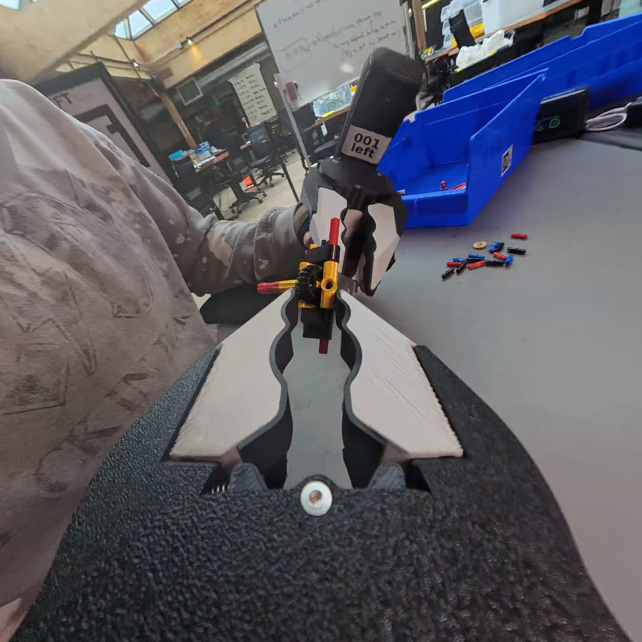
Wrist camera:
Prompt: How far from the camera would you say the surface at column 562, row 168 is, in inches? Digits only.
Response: 15.0

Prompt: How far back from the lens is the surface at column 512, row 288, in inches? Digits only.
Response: 9.9

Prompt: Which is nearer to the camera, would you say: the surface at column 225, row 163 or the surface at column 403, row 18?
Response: surface at column 403, row 18

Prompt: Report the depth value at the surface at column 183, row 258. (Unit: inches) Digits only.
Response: 16.1

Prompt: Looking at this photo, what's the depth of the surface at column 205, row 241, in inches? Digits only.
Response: 16.4

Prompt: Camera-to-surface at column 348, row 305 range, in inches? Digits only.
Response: 4.7

